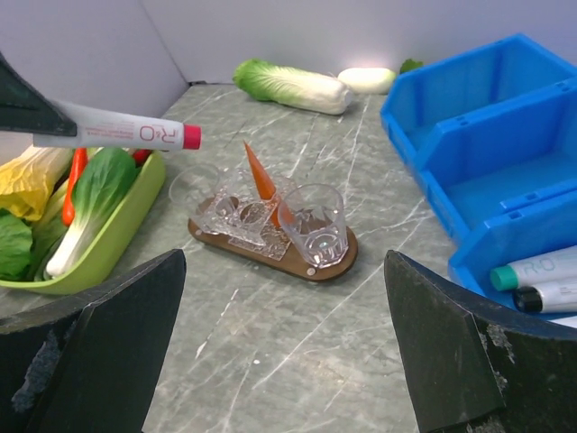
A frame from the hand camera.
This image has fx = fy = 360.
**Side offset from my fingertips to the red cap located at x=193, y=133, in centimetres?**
Left: 11.0 cm.

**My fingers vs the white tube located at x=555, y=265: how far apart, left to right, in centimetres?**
Right: 30.4 cm.

